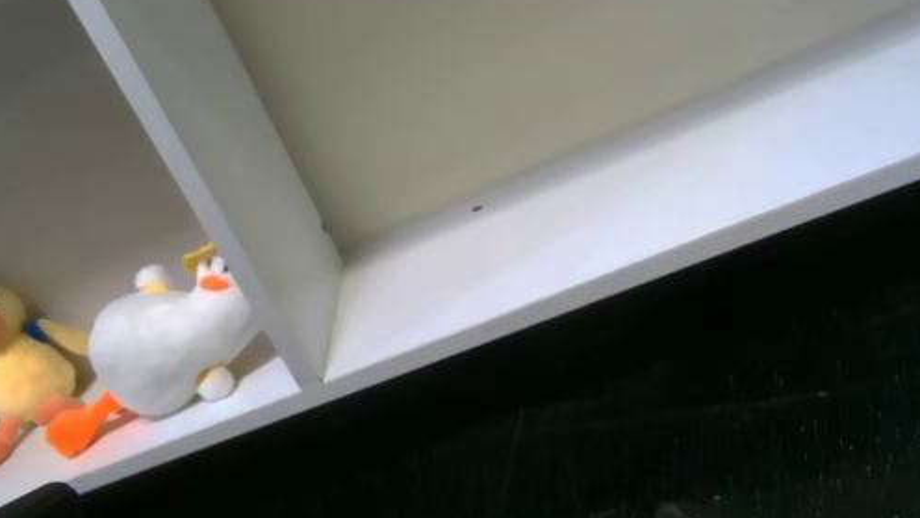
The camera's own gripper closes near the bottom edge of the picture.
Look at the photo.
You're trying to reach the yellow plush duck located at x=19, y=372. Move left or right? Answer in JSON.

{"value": "left"}

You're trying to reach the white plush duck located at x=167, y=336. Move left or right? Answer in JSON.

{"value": "left"}

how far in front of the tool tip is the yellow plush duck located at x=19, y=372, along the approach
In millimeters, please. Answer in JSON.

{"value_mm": 292}

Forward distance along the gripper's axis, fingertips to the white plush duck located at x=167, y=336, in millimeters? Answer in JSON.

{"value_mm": 223}

